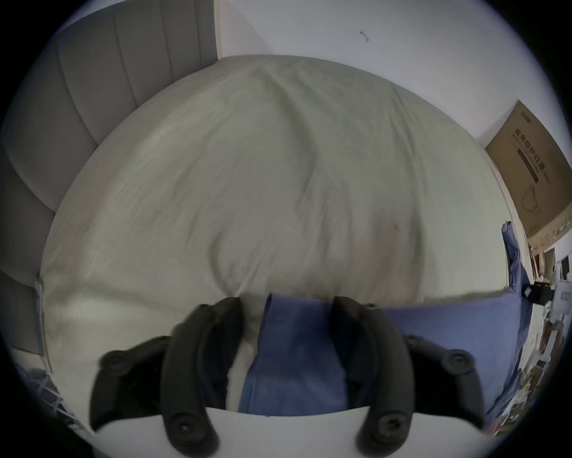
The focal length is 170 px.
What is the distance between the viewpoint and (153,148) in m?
0.148

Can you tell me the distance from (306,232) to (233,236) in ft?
0.161

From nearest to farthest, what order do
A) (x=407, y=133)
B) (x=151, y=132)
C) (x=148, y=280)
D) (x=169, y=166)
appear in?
(x=148, y=280) < (x=169, y=166) < (x=151, y=132) < (x=407, y=133)

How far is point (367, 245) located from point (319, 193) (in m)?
0.053

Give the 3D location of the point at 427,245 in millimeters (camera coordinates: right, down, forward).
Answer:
(123, 14, 114)

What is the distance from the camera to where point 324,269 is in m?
0.104

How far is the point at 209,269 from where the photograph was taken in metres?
0.099

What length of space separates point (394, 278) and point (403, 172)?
0.382 feet

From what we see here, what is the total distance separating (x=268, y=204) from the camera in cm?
12.1

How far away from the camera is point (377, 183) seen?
0.448 ft

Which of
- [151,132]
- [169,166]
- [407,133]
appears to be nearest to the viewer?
[169,166]

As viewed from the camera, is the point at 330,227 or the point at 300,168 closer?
the point at 330,227

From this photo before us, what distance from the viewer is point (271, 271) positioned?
0.102 m

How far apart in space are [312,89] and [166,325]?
14.04 inches

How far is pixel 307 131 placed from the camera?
16.0cm

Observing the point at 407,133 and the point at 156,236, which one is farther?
the point at 407,133

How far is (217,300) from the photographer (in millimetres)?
92

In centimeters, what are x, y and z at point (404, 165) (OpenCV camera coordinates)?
(13.4, -7.3, 15.3)

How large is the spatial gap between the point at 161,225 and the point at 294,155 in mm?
127

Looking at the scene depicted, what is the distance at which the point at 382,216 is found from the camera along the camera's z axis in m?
0.123

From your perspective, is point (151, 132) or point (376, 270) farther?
point (151, 132)

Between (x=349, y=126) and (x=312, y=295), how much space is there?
19.2cm

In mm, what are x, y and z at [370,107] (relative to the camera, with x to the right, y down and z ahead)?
(140, -205, 212)
